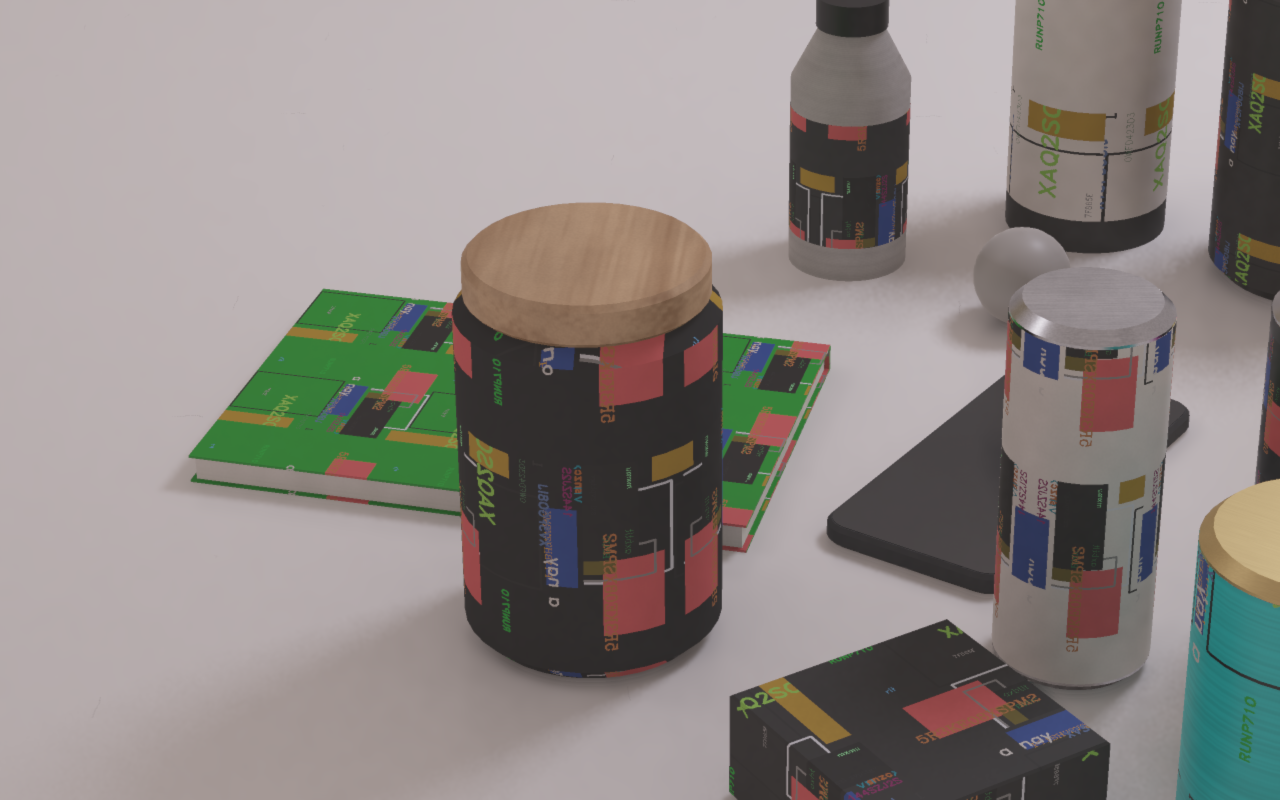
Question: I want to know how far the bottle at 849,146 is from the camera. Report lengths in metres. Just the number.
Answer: 1.26

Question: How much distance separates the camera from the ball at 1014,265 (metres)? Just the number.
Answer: 1.23

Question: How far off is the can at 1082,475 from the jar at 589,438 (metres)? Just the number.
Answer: 0.16

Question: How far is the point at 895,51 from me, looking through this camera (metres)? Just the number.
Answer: 1.27

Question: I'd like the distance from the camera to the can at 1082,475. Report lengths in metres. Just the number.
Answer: 0.98

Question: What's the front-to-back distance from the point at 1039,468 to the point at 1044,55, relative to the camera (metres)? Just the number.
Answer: 0.30

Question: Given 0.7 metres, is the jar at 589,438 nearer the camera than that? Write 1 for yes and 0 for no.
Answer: 0

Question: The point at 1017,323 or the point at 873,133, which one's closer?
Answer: point at 1017,323

